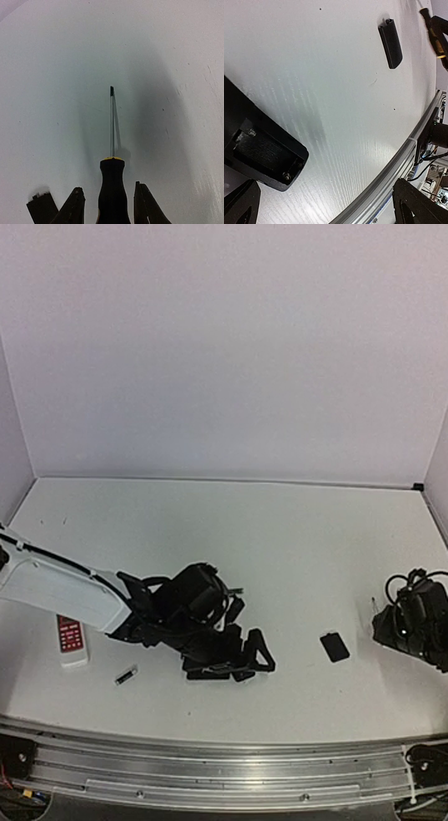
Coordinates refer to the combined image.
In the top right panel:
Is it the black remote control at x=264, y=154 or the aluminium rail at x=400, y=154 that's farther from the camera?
aluminium rail

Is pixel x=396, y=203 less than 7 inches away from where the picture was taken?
yes

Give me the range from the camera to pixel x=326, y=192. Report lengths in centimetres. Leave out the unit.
15.1

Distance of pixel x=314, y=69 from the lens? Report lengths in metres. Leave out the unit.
0.110

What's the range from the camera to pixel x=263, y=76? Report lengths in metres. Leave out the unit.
0.085

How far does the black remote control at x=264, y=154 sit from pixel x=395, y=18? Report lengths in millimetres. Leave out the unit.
219

